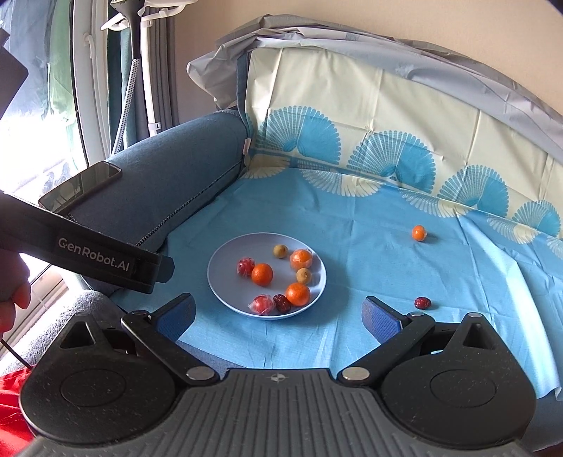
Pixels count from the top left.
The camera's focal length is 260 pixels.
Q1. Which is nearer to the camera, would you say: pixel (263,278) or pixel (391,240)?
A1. pixel (263,278)

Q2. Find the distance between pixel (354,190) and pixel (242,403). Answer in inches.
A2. approx. 28.5 in

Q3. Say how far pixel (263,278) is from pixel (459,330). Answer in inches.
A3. approx. 14.2 in

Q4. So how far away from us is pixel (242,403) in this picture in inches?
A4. approx. 1.9 in

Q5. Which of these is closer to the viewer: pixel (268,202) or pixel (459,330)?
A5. pixel (459,330)

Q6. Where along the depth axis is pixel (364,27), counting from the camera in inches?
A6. approx. 25.1 in

